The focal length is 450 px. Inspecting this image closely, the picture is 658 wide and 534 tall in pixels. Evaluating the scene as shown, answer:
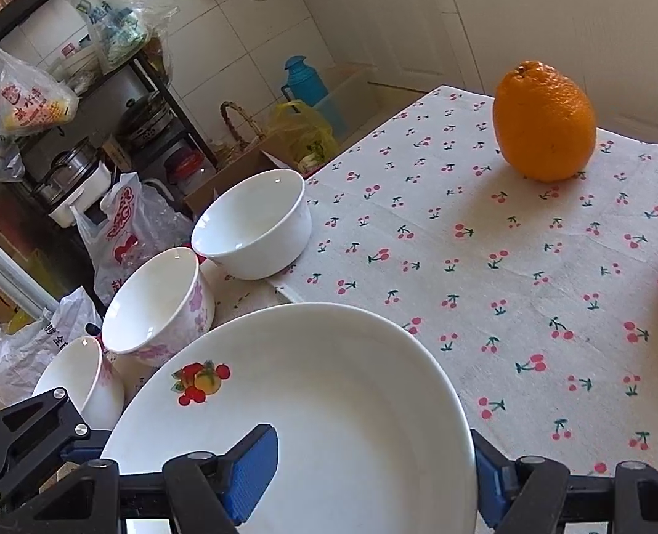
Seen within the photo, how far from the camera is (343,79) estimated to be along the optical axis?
1.770m

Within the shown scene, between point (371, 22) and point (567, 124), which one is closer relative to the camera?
point (567, 124)

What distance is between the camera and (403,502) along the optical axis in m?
0.126

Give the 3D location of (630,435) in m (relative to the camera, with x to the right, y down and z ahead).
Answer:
(0.151, 0.080, 0.182)

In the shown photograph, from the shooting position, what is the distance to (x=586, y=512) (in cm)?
7.2

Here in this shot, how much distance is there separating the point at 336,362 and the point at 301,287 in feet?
0.650

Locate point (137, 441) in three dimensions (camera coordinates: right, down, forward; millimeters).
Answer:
(-84, 73, 176)

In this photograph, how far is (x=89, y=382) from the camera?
383 mm

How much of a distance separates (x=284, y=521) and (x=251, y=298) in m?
0.256

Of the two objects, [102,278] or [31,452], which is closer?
[31,452]

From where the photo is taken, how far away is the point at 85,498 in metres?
0.075

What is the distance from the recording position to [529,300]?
0.861 feet

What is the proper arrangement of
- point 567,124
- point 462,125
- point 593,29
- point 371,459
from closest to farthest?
1. point 371,459
2. point 567,124
3. point 462,125
4. point 593,29

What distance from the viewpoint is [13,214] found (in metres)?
1.272

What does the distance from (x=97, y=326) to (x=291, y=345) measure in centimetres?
87.3

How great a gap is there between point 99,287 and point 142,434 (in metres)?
1.326

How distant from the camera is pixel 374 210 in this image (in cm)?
39.1

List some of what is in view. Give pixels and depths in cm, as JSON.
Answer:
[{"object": "table", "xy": [566, 309], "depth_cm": 24.9}, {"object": "cluttered shelf", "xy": [43, 93], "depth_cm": 106.1}]
